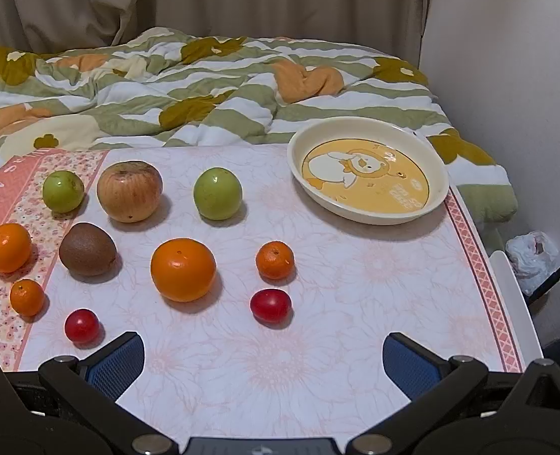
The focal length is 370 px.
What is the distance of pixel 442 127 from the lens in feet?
2.85

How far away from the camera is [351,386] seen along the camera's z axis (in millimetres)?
285

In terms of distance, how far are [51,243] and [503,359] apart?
0.49m

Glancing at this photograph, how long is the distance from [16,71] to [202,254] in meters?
1.12

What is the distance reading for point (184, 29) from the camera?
4.566 feet

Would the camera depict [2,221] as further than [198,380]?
Yes

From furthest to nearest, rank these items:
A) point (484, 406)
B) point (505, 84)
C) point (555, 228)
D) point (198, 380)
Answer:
point (505, 84), point (555, 228), point (198, 380), point (484, 406)

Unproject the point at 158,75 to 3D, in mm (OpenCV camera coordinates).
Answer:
(-390, -503, 1118)

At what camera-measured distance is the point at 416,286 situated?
0.36 m

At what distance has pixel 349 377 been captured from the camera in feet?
0.95

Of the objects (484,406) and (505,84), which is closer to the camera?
(484,406)

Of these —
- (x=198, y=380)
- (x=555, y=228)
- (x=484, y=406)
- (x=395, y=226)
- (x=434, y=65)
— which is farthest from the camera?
(x=434, y=65)

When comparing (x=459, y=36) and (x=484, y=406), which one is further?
(x=459, y=36)

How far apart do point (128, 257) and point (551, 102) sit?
3.039 feet

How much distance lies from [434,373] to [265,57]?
119.6 cm

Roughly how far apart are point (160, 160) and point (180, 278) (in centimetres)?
23.2

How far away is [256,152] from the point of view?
49.7 centimetres

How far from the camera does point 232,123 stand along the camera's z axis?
31.75 inches

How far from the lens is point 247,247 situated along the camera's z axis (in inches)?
15.07

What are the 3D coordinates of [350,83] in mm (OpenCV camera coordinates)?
(209, -425, 1045)

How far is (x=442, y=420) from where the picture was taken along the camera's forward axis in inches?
2.50

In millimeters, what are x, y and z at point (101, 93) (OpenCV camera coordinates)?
(-519, -404, 975)

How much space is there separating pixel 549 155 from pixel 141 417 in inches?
37.35
